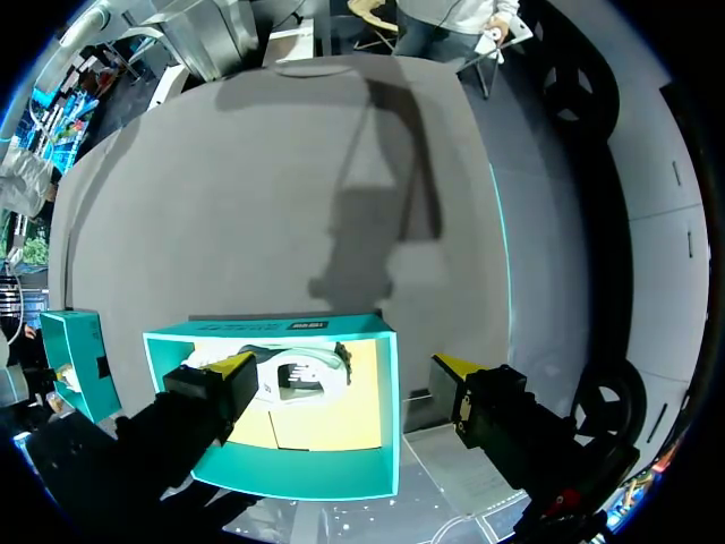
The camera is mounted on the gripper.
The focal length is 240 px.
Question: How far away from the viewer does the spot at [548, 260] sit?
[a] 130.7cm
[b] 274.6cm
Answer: [a]

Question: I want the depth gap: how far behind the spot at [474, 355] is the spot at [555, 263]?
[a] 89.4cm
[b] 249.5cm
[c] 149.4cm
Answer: [a]

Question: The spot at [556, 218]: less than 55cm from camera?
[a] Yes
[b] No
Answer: [b]

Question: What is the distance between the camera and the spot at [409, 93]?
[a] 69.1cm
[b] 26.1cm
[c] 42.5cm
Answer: [c]

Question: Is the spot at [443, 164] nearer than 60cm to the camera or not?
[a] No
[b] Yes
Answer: [b]

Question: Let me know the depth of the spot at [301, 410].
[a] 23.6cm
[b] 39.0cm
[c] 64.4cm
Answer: [b]

